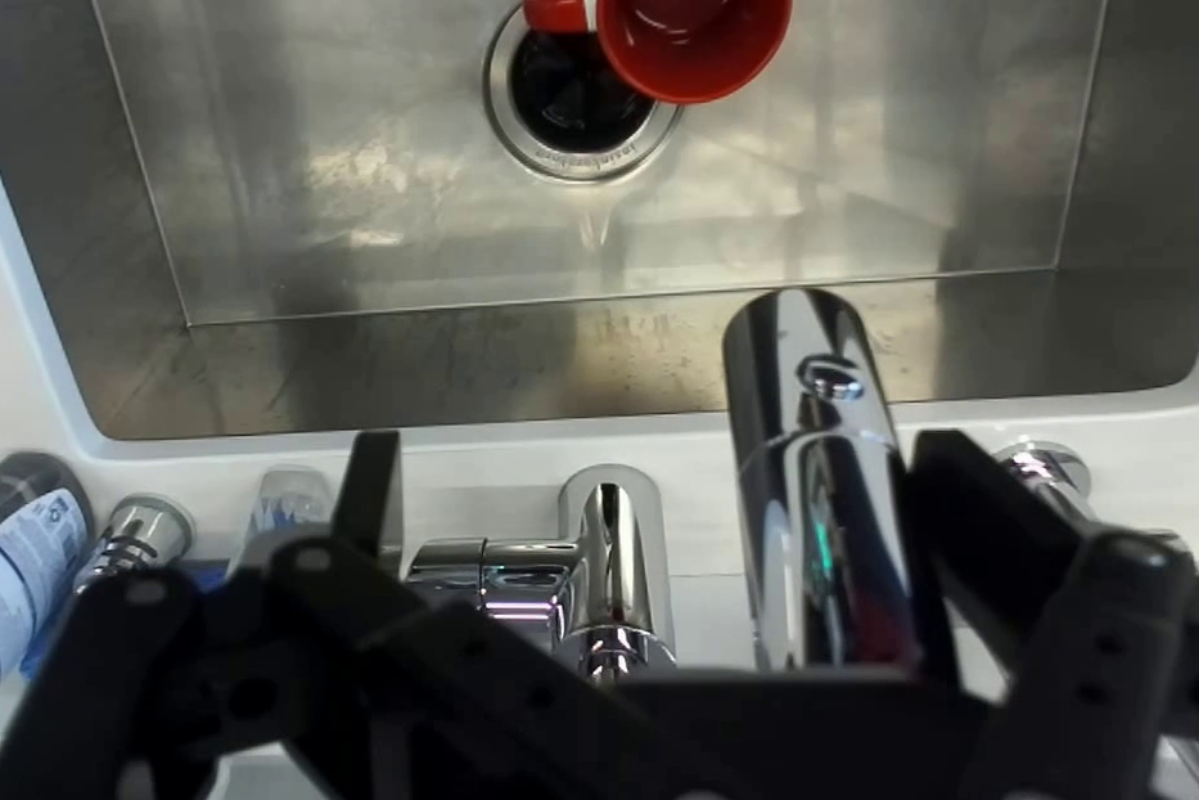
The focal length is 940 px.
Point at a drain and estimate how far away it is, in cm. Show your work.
Position in the image: (580, 125)
Endpoints: (492, 43), (637, 165)
Size in pixels = sqrt((637 - 492)^2 + (165 - 43)^2) = 189 px
Real size: about 11.5 cm
Distance from the camera = focal length * real size / size in pixels = 940 * 11.5 / 189 = 57.2 cm
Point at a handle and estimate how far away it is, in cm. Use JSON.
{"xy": [557, 7], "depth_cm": 44.9}
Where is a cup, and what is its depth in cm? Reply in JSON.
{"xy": [683, 3], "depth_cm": 51.2}
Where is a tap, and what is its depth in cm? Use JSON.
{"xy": [842, 592], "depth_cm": 13.0}
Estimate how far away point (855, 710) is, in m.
0.092
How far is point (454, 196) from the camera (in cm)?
60.2
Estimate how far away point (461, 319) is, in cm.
61.6
